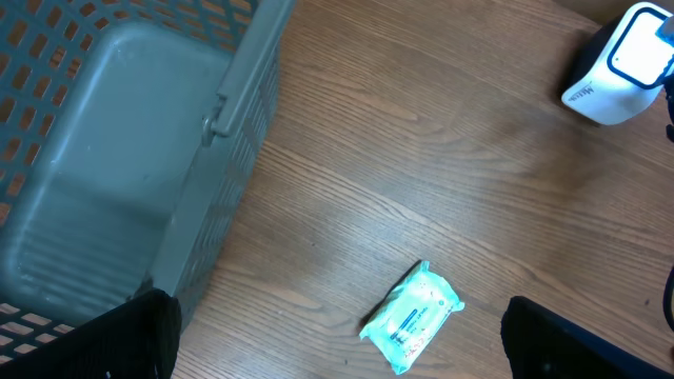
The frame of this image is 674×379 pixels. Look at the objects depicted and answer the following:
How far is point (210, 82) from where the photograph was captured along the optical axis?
446mm

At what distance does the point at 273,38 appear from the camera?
0.671ft

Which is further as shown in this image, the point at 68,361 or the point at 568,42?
the point at 568,42

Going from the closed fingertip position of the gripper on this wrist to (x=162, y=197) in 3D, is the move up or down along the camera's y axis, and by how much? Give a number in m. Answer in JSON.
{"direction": "up", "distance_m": 0.025}

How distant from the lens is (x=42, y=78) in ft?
1.31

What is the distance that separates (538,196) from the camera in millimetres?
472

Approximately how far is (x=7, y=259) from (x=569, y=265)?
0.71 meters

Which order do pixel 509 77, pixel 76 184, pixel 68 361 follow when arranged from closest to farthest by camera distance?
pixel 68 361
pixel 76 184
pixel 509 77

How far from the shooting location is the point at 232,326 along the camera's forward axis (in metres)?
0.43

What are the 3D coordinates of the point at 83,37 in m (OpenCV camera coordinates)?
(-0.306, -0.184, 0.405)

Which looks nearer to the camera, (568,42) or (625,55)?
(625,55)

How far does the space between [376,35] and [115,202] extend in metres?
0.41

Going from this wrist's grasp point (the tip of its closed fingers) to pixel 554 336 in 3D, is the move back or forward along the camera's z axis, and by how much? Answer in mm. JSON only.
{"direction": "back", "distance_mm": 21}

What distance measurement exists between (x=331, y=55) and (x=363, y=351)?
396mm

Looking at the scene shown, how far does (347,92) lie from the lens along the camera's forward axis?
18.40 inches

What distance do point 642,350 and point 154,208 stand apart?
673mm

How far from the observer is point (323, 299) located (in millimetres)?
439

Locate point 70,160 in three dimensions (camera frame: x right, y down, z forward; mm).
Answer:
(-336, -38, 422)

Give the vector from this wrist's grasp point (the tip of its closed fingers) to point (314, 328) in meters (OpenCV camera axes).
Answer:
(-0.030, 0.142, 0.339)

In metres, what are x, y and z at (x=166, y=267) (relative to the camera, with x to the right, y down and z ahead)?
(-0.104, 0.046, 0.205)

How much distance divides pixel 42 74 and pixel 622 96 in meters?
0.69

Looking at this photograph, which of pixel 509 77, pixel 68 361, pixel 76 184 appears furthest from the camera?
pixel 509 77

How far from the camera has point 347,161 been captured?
0.46 m

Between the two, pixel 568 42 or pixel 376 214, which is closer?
pixel 376 214

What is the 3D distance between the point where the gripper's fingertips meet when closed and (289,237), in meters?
0.35

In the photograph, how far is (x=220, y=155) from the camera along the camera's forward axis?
0.698 feet

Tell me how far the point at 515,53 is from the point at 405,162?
0.23 metres
